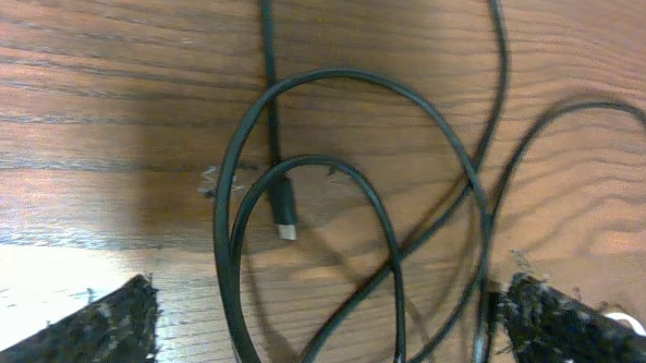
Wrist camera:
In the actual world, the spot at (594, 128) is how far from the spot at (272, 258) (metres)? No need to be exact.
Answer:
The actual distance between the spot at (594, 128) and the spot at (272, 258) is close to 0.24 m.
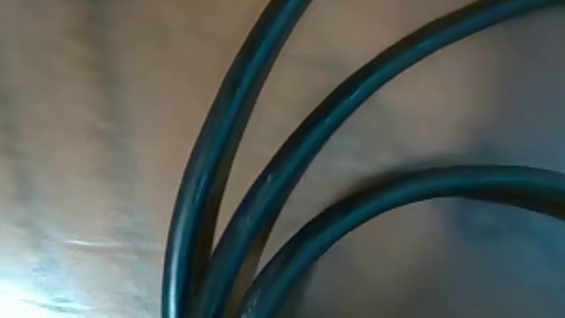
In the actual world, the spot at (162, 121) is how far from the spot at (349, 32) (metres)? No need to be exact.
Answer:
The actual distance between the spot at (162, 121) and the spot at (349, 32) is close to 0.03 m.
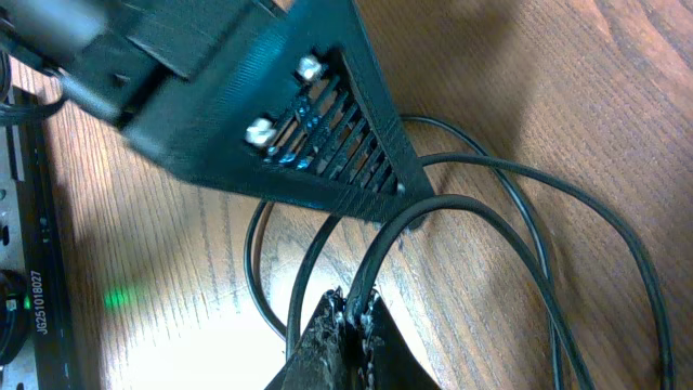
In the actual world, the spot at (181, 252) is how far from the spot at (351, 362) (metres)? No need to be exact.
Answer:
The actual distance between the spot at (181, 252) and the spot at (351, 362) is close to 0.20 m.
